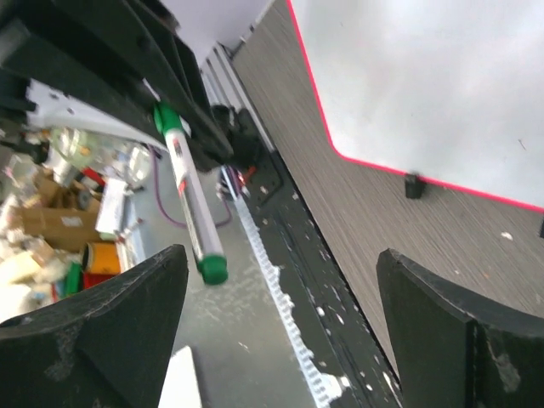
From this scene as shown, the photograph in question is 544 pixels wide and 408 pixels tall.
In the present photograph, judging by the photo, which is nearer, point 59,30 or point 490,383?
point 490,383

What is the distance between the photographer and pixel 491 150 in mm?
320

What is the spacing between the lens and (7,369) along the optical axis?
55mm

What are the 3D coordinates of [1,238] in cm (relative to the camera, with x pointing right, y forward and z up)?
(-226.8, 316.7, -29.0)

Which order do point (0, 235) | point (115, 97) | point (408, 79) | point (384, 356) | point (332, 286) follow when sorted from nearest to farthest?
point (115, 97) → point (408, 79) → point (384, 356) → point (332, 286) → point (0, 235)

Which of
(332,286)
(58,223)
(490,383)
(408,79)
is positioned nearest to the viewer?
(490,383)

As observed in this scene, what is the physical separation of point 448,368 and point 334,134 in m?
0.413

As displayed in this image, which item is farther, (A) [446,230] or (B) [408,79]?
(A) [446,230]

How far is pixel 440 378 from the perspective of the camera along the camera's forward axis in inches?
3.38

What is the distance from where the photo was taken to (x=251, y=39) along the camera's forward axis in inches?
28.81

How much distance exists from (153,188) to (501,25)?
2.716 ft

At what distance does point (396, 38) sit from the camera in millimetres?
320

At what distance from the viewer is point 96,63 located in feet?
0.642

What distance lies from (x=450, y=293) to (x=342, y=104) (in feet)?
1.205

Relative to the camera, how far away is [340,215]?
1.680 ft

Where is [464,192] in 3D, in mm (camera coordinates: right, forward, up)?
(213, 395, 13)

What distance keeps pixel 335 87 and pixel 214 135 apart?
0.783 feet

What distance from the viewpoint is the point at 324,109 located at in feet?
1.496

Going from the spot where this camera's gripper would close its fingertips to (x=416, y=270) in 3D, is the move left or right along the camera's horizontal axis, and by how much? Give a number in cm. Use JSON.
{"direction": "right", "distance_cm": 3.9}

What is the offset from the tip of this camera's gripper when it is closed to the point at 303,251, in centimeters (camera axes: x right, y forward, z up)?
(4.4, 40.1, -5.1)

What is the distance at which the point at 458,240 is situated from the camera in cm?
39.2

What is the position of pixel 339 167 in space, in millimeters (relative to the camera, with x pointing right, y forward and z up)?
(98, 527, 53)

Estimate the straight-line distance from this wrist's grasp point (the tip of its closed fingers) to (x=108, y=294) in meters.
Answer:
0.072

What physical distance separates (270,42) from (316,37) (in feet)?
1.063

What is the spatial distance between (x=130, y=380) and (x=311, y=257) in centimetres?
45.3

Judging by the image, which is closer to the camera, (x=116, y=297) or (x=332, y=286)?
(x=116, y=297)

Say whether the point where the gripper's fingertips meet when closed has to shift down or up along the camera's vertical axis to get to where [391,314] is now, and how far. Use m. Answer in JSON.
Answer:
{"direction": "down", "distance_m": 0.019}
